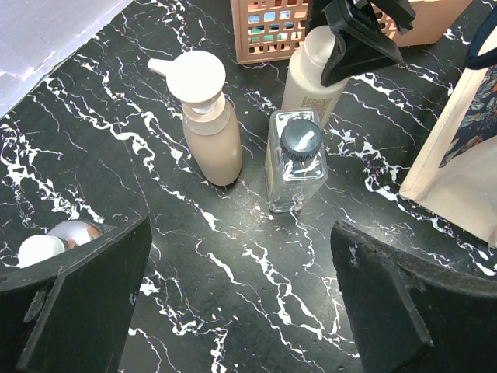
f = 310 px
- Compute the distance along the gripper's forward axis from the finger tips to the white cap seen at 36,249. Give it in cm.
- The approach depth from the fingertips to the white cap seen at 36,249 is about 4.2 centimetres.
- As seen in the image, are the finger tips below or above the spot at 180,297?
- The finger tips appear above the spot at 180,297 in the image.
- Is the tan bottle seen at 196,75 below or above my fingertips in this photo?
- The tan bottle seen at 196,75 appears above the fingertips in the photo.
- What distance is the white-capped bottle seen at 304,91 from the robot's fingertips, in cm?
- The white-capped bottle seen at 304,91 is located 23.4 centimetres from the end effector's fingertips.
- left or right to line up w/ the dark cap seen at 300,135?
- To bring the tool in line with the dark cap seen at 300,135, nudge it right.
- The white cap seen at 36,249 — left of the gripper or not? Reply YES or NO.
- YES
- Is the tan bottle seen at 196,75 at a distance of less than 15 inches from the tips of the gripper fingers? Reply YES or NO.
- YES
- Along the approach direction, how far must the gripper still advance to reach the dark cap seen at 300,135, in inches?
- The forward offset of the dark cap seen at 300,135 from the gripper's fingertips along the approach axis is 4.7 inches.
